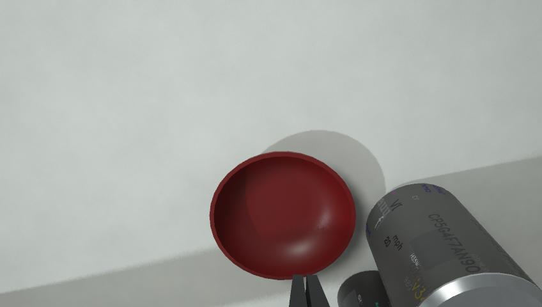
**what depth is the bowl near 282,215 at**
11.5 inches

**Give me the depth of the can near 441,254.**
8.1 inches

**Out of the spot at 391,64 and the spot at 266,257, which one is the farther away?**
The spot at 266,257

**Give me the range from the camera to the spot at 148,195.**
11.5 inches

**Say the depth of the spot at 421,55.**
9.9 inches

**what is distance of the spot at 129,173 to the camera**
11.3 inches

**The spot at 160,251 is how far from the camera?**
12.2 inches

